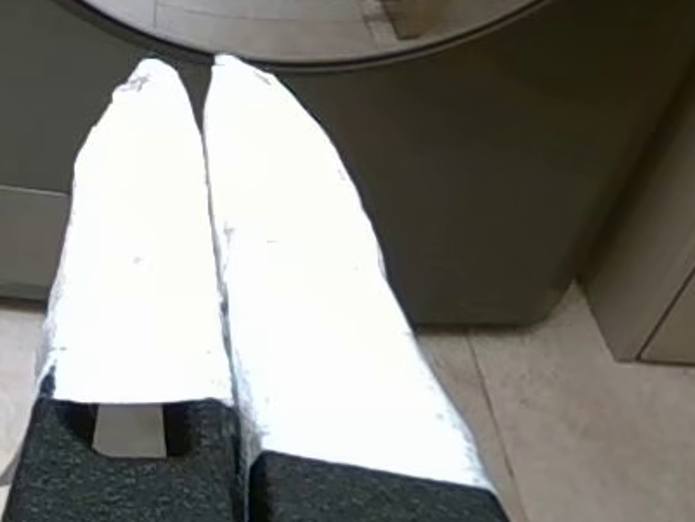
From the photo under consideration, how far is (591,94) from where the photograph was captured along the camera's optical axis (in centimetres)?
89.6

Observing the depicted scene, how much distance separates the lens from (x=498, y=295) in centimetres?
103.7

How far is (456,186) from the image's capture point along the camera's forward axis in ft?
3.05

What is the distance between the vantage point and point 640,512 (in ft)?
3.25

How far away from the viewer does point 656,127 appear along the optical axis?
102.5 centimetres

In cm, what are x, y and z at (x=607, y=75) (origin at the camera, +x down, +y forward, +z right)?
(-14.0, 88.6, 18.7)

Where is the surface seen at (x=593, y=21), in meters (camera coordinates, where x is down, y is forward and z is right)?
(-0.172, 0.842, 0.169)

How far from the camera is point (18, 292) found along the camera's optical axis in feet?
3.05

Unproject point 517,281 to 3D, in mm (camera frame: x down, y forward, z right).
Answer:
(16, 1032, 139)

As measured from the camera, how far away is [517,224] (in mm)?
980

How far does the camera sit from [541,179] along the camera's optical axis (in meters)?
0.95

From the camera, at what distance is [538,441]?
3.332 ft

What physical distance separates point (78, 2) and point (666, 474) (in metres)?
0.63
